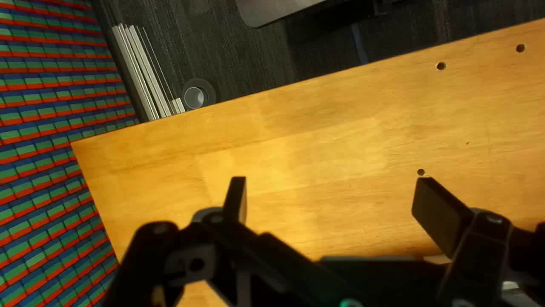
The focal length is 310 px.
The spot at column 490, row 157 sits 385 millimeters from the camera.
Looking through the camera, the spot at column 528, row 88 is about 357 millimeters away.
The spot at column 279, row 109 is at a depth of 426 millimeters.
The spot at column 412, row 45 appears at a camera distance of 1007 millimeters.
